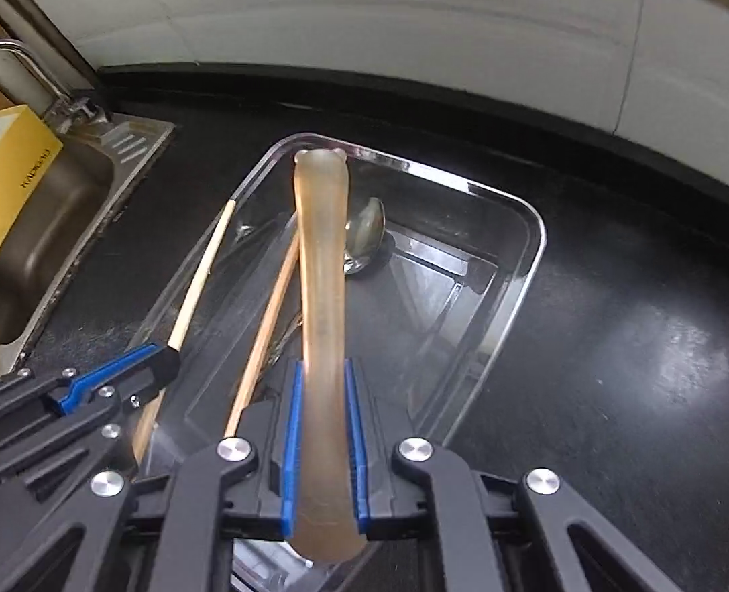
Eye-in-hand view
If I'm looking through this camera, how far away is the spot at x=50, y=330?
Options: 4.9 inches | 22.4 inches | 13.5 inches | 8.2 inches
13.5 inches
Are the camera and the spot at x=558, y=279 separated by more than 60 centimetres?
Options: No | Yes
No
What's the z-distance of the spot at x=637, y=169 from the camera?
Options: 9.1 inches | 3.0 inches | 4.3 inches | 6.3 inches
9.1 inches
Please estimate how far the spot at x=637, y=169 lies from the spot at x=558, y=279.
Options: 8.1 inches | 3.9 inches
3.9 inches
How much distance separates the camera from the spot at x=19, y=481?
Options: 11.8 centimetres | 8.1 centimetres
8.1 centimetres
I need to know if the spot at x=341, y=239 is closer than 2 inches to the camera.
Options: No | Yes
No
